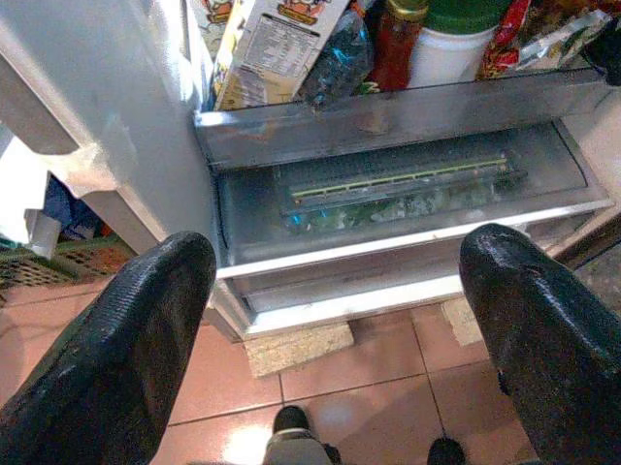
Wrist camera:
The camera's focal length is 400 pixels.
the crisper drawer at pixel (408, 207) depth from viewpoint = 0.479 meters
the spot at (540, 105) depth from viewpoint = 0.450 meters
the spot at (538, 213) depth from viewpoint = 0.468 meters
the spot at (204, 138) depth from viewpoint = 0.391 meters
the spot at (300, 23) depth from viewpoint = 0.312 meters
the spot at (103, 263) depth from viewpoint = 0.716 meters
